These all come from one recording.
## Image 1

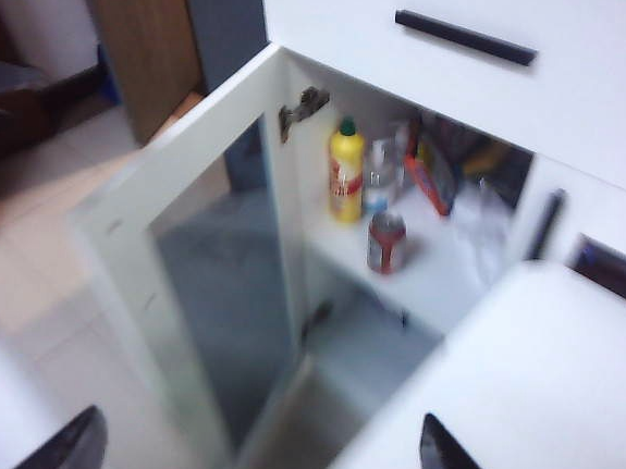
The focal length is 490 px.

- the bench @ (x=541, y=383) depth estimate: 45.6 cm.
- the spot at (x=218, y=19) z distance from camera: 134.8 cm.
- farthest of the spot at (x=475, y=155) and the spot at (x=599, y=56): The spot at (x=475, y=155).
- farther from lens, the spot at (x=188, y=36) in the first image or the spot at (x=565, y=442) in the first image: The spot at (x=188, y=36) in the first image.
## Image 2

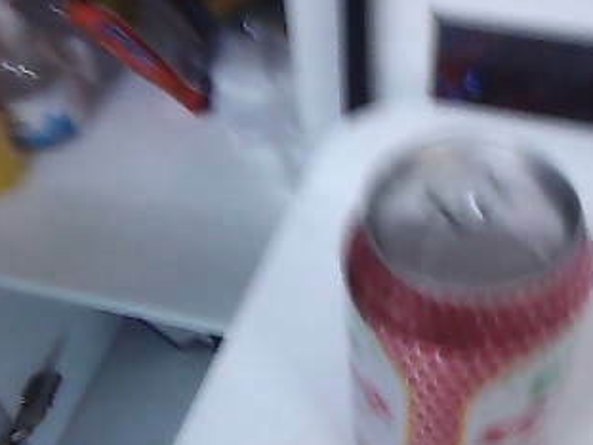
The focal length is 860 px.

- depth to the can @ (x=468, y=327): 19.9 cm.
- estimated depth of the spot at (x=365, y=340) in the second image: 22.1 cm.
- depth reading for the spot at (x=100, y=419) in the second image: 116.3 cm.
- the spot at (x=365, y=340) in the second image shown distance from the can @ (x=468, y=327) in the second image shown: 3.2 cm.
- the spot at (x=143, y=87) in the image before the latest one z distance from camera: 199.7 cm.
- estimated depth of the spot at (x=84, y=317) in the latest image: 119.7 cm.
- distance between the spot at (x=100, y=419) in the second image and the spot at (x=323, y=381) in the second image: 91.2 cm.
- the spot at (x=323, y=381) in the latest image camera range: 31.4 cm.
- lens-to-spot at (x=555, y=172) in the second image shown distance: 22.2 cm.
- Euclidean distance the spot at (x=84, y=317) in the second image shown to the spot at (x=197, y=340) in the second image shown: 15.4 cm.
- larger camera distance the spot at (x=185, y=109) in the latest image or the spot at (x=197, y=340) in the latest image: The spot at (x=197, y=340) in the latest image.
